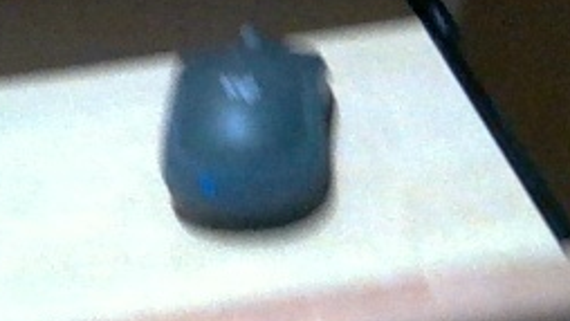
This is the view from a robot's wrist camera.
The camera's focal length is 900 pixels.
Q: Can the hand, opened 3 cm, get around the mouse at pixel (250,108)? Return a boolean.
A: False
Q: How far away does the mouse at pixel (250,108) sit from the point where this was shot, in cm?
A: 28.9 cm.
